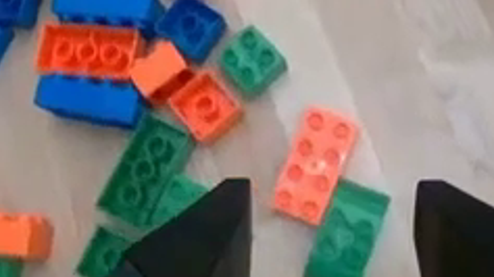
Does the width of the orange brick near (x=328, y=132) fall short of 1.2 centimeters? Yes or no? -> No.
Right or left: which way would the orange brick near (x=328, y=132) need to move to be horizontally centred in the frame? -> Left.
